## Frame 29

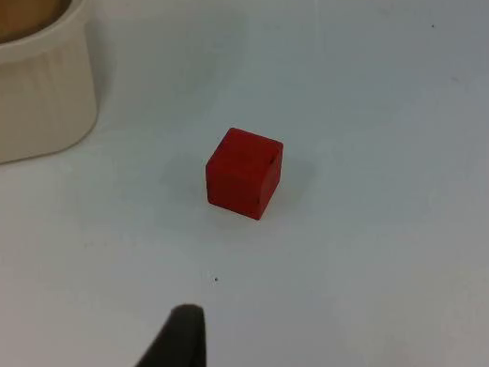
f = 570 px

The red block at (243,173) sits 44.0 centimetres from the camera.
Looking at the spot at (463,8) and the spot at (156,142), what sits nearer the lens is the spot at (156,142).
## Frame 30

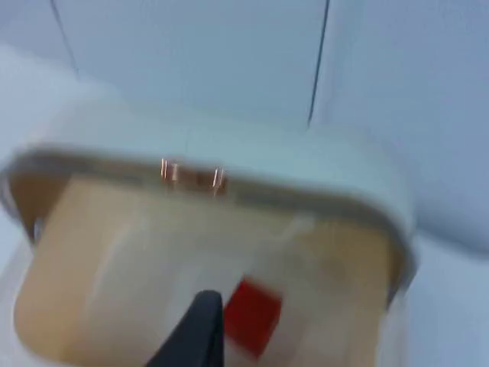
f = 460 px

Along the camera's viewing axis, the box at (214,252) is 57.4 centimetres out.
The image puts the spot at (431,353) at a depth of 50.3 centimetres.
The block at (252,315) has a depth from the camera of 49.7 centimetres.
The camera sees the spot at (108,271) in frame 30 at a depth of 56.1 centimetres.
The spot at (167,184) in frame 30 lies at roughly 36.3 centimetres from the camera.
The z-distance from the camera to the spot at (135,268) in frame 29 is 44.3 centimetres.
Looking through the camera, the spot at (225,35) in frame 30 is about 55.0 centimetres away.
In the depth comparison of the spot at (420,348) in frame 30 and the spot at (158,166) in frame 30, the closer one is the spot at (158,166) in frame 30.
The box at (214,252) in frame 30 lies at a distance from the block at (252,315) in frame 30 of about 10.7 centimetres.
